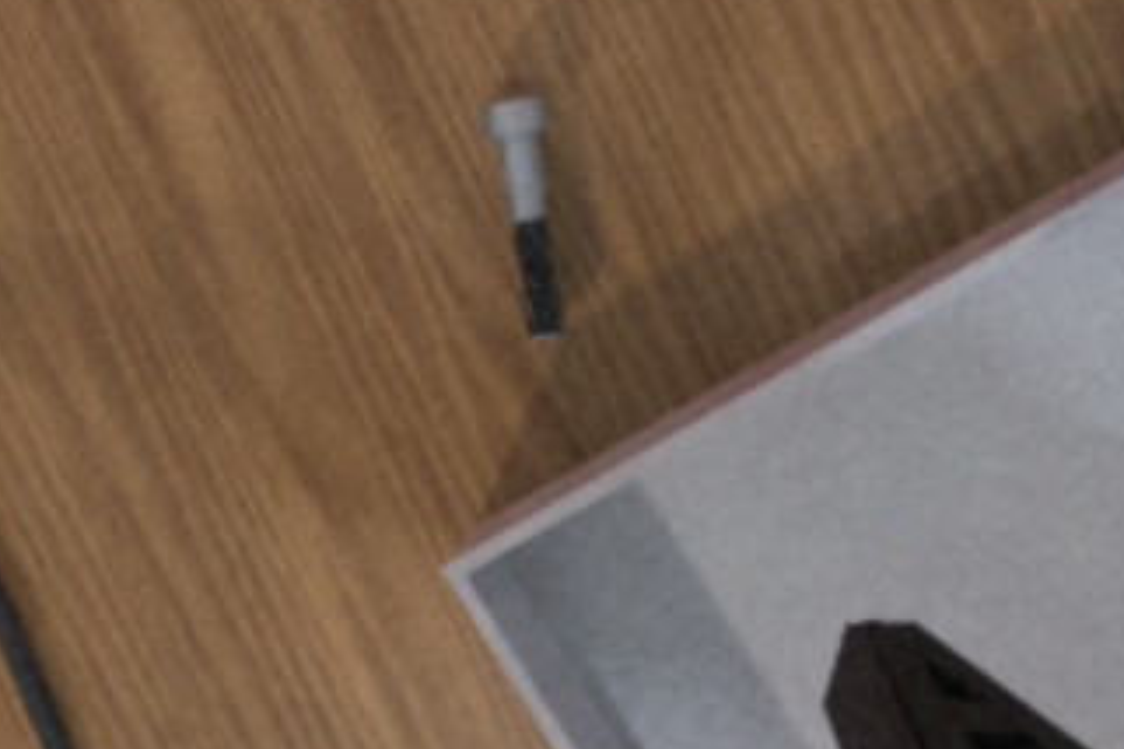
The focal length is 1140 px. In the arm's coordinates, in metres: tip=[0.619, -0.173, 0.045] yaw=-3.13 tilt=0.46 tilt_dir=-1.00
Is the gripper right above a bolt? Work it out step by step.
Bolt: pixel (526, 201)
Going straight down, the gripper lands at: (447, 507)
Gap right in the picture ≈ 0.011 m
Gap up in the picture ≈ 0.044 m
Picture right, in the arm's axes = (cos(yaw), sin(yaw)) = (cos(-3.13), sin(-3.13)) = (-1.000, -0.012)
Picture up, in the arm's axes = (-sin(yaw), cos(yaw)) = (0.012, -1.000)
Move = gap right × picture right + gap up × picture up = 0.011 × (-1.000, -0.012) + 0.044 × (0.012, -1.000) = (-0.010, -0.044) m
Goal = tip + move = (0.619, -0.173) + (-0.010, -0.044) = (0.609, -0.217) m
Distance to move = √((-0.010)² + (-0.044)²) = 0.045 m
Lined up (within 0.02 m)? 0.045 ≥ 0.02, so no
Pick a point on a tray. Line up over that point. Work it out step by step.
Tray: pixel (978, 509)
Going straight down, the gripper lands at: (447, 507)
Gap right in the picture ≈ 0.068 m
Gap up in the picture ≈ 0.008 m
Picture right, in the arm's axes = (cos(yaw), sin(yaw)) = (cos(-3.13), sin(-3.13)) = (-1.000, -0.012)
Picture up, in the arm's axes = (-sin(yaw), cos(yaw)) = (0.012, -1.000)
Move = gap right × picture right + gap up × picture up = 0.068 × (-1.000, -0.012) + 0.008 × (0.012, -1.000) = (-0.068, -0.009) m
Goal = tip + move = (0.619, -0.173) + (-0.068, -0.009) = (0.551, -0.182) m
Distance to move = √((-0.068)² + (-0.009)²) = 0.069 m
Already lined up (within 0.02 m)? 0.069 ≥ 0.02, so no
